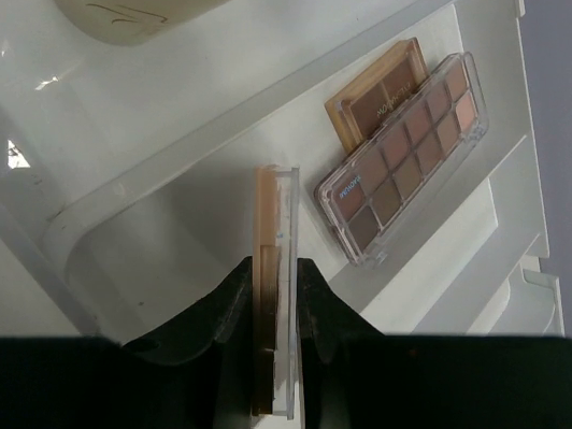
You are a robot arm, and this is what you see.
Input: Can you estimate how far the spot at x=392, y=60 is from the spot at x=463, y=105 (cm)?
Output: About 6.4 cm apart.
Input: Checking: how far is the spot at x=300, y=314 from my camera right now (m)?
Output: 0.093 m from the camera.
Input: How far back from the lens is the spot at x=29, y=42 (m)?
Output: Somewhere near 0.127 m.
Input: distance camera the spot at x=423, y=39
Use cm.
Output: 23.8 cm.
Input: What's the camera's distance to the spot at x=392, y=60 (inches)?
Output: The depth is 8.5 in.
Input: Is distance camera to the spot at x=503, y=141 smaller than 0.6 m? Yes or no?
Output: Yes.
